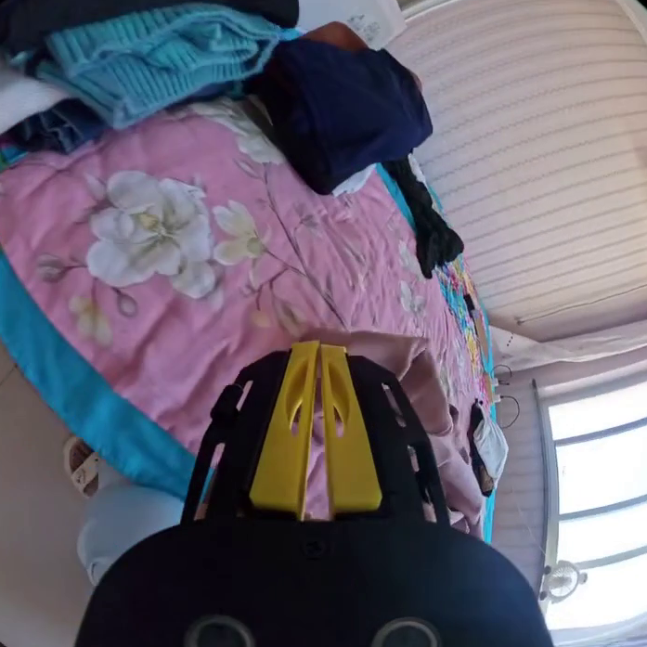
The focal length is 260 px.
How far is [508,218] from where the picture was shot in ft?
5.551

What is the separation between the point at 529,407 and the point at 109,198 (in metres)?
2.794

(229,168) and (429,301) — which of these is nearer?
(229,168)

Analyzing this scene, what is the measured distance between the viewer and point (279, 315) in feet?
0.985

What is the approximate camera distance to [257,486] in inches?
2.36

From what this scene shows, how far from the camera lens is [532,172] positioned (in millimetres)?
1391

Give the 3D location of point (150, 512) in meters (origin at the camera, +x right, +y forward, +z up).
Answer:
(-0.169, 0.176, -0.179)

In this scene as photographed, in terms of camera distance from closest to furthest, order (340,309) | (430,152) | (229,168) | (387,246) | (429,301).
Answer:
(229,168)
(340,309)
(387,246)
(429,301)
(430,152)

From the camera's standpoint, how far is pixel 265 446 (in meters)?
0.071

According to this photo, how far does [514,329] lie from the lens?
7.228 feet

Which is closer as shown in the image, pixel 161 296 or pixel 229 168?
pixel 161 296

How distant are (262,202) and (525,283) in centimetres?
249.0

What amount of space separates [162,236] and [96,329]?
0.101 meters

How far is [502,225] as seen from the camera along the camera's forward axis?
68.57 inches

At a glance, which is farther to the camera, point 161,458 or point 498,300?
point 498,300

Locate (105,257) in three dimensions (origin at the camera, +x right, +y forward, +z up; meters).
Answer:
(-0.180, 0.168, 0.058)

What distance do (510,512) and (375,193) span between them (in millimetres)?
2251

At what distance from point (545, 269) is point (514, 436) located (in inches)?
58.13

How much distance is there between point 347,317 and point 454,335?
2.480 ft

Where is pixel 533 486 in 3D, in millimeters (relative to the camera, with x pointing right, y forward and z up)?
(1612, 1338, -1211)

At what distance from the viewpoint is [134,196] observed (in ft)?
0.619

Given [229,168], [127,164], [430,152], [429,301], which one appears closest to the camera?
[127,164]

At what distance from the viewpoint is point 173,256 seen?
0.698ft
